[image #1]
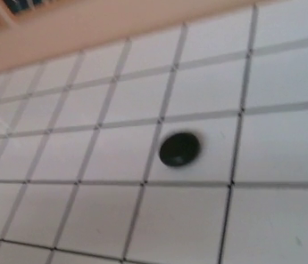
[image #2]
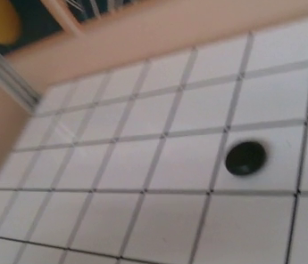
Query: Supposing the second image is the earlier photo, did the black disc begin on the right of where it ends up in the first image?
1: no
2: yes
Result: 2
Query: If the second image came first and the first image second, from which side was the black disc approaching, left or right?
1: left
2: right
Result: 2
